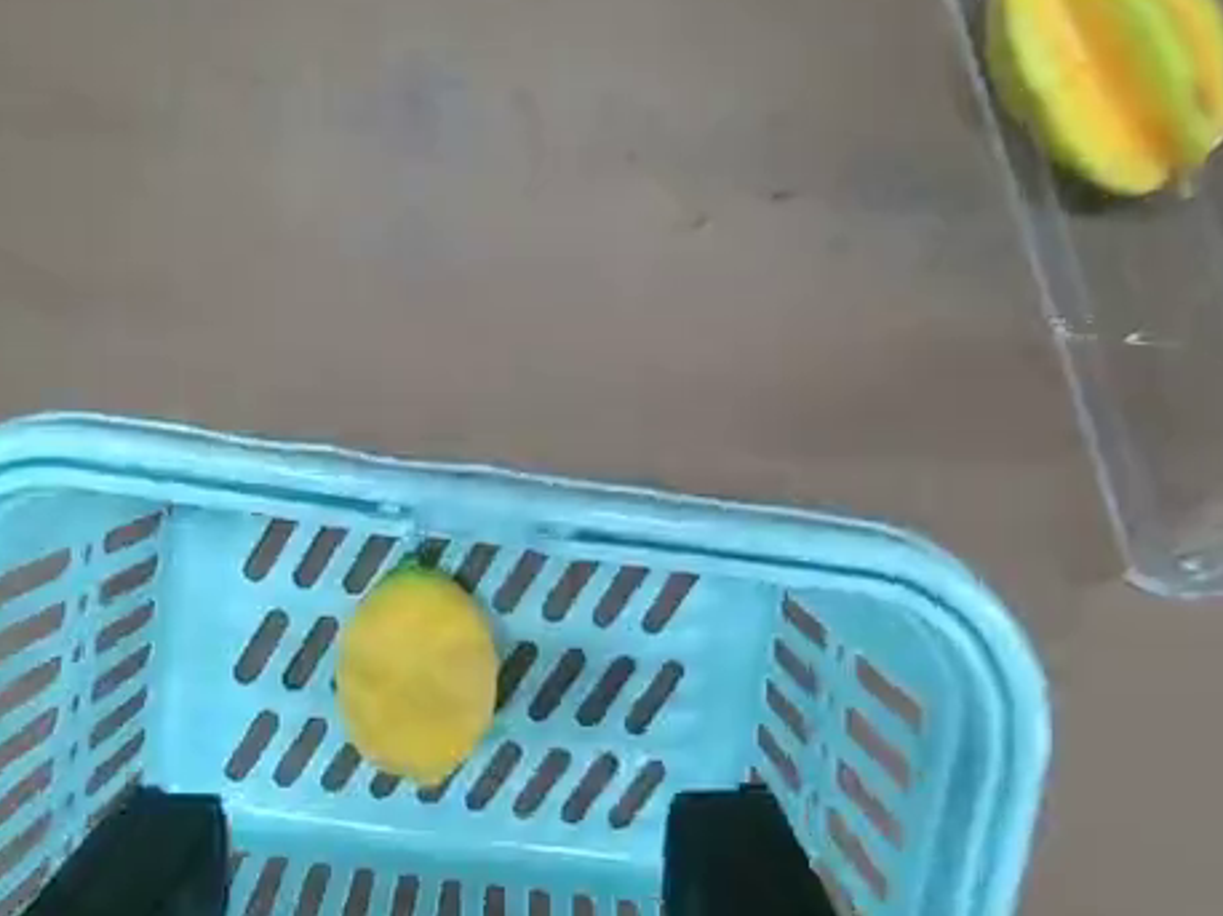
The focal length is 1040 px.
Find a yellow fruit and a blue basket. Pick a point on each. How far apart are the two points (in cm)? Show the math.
Yellow fruit: at (420, 671), depth ≈ 39.9 cm
Blue basket: at (457, 487), depth ≈ 26.5 cm
Difference across the image ≈ 7.5 cm
Depth difference = 39.9 - 26.5 = 13.4 cm
Straight-line distance = √(difference across the image² + depth difference²) = √(7.5² + 13.4²) = 15.4 cm
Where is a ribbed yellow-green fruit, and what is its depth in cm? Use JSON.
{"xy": [1112, 52], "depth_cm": 36.0}
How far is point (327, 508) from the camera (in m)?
0.267
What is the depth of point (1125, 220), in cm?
42.6
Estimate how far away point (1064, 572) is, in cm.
45.1
